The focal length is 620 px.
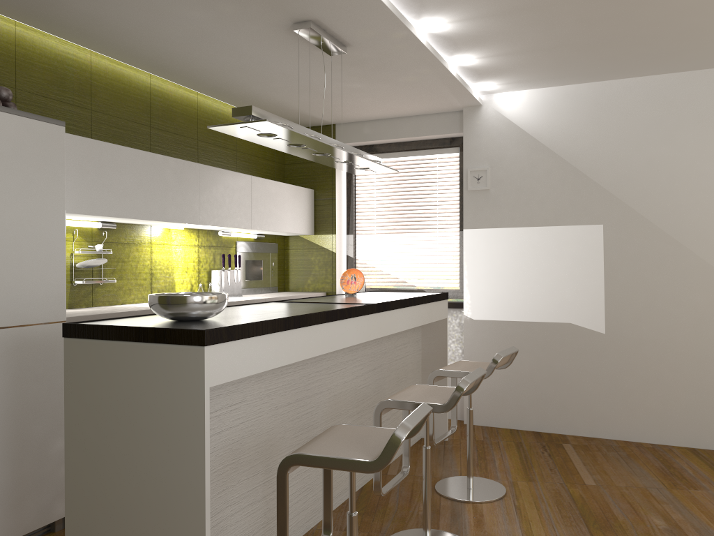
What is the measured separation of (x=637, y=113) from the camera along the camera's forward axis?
466 cm

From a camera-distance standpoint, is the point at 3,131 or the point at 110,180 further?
the point at 110,180

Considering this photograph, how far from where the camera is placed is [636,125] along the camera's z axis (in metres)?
4.66

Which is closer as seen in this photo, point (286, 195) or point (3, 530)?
point (3, 530)

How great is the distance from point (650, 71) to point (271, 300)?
131 inches

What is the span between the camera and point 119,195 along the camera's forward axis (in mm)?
3670

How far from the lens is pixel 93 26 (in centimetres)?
342

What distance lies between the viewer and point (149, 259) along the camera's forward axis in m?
4.36

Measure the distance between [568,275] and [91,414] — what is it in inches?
147

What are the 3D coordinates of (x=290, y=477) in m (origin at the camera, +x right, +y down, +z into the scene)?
(-0.32, 1.00, 2.97)

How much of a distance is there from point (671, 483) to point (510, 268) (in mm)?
1942

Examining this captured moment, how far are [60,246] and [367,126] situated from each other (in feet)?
10.6

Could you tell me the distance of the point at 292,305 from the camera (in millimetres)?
3359

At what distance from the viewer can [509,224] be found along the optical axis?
5.06m

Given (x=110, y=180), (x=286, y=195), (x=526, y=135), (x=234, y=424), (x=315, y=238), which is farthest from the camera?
(x=315, y=238)

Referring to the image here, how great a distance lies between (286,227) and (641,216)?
2.87 meters

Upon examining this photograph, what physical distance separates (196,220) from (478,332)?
2.46 m

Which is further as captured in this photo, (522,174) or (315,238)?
(315,238)

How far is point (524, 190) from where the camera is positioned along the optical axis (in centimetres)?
500

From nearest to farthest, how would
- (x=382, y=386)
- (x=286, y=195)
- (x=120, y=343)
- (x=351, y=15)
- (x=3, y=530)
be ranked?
(x=120, y=343)
(x=3, y=530)
(x=351, y=15)
(x=382, y=386)
(x=286, y=195)

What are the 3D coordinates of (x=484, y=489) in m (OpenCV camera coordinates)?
(0.76, 1.31, 3.67)

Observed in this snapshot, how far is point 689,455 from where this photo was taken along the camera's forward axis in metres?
4.35

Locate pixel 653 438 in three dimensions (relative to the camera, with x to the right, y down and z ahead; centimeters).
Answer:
(222, 128, 463)
